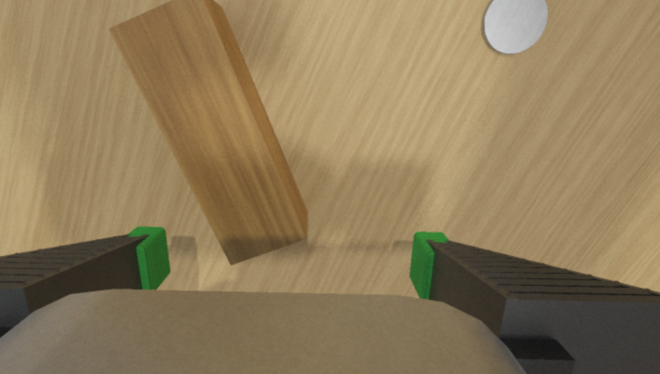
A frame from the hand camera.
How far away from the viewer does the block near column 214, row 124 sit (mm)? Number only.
107
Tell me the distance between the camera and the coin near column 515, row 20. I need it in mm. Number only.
125
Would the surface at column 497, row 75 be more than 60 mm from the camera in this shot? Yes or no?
Yes.
